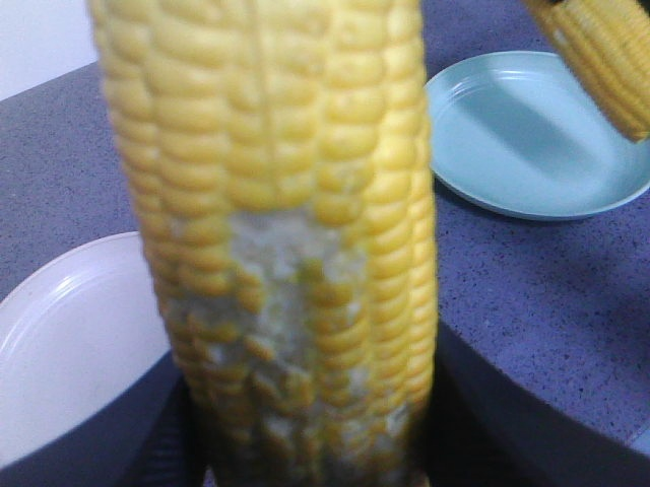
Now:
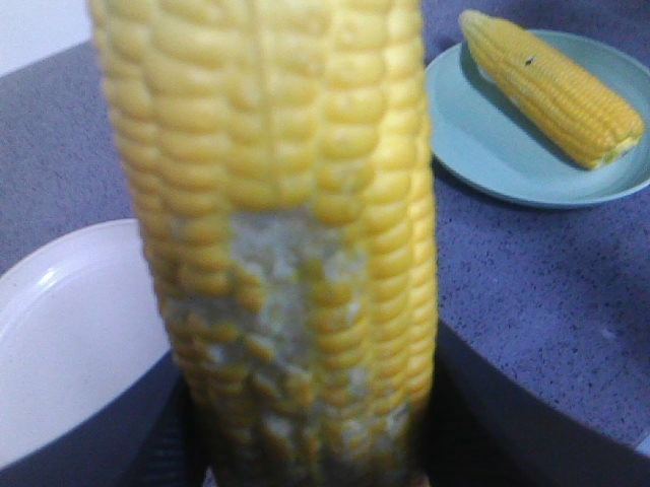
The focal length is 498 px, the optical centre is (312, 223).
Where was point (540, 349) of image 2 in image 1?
[533, 356]
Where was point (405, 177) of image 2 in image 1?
moved
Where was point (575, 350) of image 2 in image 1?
[566, 357]
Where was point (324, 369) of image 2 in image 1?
moved
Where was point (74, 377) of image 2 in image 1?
[86, 383]
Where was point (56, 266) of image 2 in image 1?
[69, 276]
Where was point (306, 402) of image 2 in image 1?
moved
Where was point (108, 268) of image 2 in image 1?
[118, 278]
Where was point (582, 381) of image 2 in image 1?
[573, 387]
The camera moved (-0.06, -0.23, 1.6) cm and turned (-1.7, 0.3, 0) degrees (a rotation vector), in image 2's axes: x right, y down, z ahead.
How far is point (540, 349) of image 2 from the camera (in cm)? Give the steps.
In image 1: (533, 356)
Lens distortion: small
Without the rotation = (533, 356) rotated by (1.7, -0.3, 0) degrees = (528, 340)
Disparity in x = 528 - 540 = -12 px
Pixels from centre = 528 - 312 = 216 px
Depth = (focal length * move right - pixels from centre * move ahead) / disparity = (498 * (-0.06) - 216 * 1.6) / (-12) = (-29.88 - 345.6) / (-12) = -375.48 / (-12) = 31.3 cm
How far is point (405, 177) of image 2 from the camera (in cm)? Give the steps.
In image 1: it moved, so can't triangulate
Depth: about 7.3 cm
